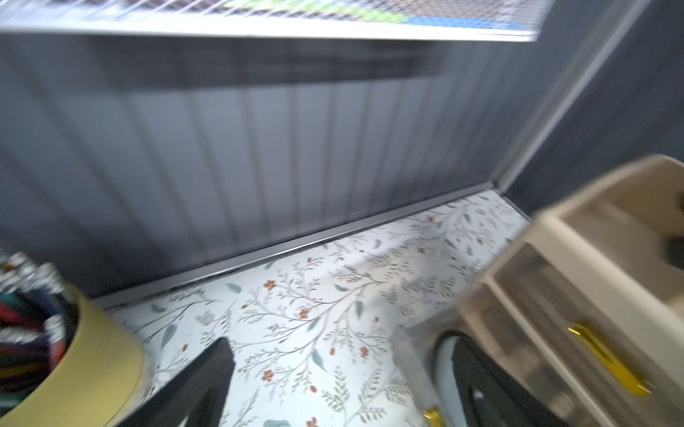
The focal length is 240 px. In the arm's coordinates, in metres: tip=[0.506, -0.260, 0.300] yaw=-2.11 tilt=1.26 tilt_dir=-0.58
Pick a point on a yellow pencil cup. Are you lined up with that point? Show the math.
Yellow pencil cup: at (86, 393)
Where the gripper would land, going straight down: below the image
Gap right in the image ≈ -0.204 m
Gap up in the image ≈ 0.011 m
Image right, in the arm's axes = (cos(yaw), sin(yaw)) = (cos(-2.11), sin(-2.11)) = (-0.513, -0.858)
Image up, in the arm's axes = (-sin(yaw), cos(yaw)) = (0.858, -0.513)
Move = gap right × image right + gap up × image up = -0.204 × (-0.513, -0.858) + 0.011 × (0.858, -0.513) = (0.114, 0.169) m
New position = tip + move = (0.506, -0.260) + (0.114, 0.169) = (0.620, -0.091) m
Length of the move = √(0.114² + 0.169²) = 0.204 m
Lined up (within 0.02 m)? 0.204 ≥ 0.02, so no
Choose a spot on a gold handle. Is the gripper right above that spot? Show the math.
Gold handle: at (609, 362)
Where the gripper would land, going straight down: below the image
Gap right in the image ≈ 0.219 m
Gap up in the image ≈ 0.023 m
Image right, in the arm's axes = (cos(yaw), sin(yaw)) = (cos(-2.11), sin(-2.11)) = (-0.513, -0.858)
Image up, in the arm's axes = (-sin(yaw), cos(yaw)) = (0.858, -0.513)
Move = gap right × image right + gap up × image up = 0.219 × (-0.513, -0.858) + 0.023 × (0.858, -0.513) = (-0.093, -0.200) m
New position = tip + move = (0.506, -0.260) + (-0.093, -0.200) = (0.413, -0.460) m
Length of the move = √((-0.093)² + (-0.200)²) = 0.221 m
Lined up (within 0.02 m)? 0.221 ≥ 0.02, so no
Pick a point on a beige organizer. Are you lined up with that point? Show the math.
Beige organizer: at (583, 280)
Where the gripper would land, going straight down: below the image
Gap right in the image ≈ 0.191 m
Gap up in the image ≈ 0.064 m
Image right, in the arm's axes = (cos(yaw), sin(yaw)) = (cos(-2.11), sin(-2.11)) = (-0.513, -0.858)
Image up, in the arm's axes = (-sin(yaw), cos(yaw)) = (0.858, -0.513)
Move = gap right × image right + gap up × image up = 0.191 × (-0.513, -0.858) + 0.064 × (0.858, -0.513) = (-0.043, -0.197) m
New position = tip + move = (0.506, -0.260) + (-0.043, -0.197) = (0.463, -0.457) m
Length of the move = √((-0.043)² + (-0.197)²) = 0.202 m
Lined up (within 0.02 m)? 0.202 ≥ 0.02, so no
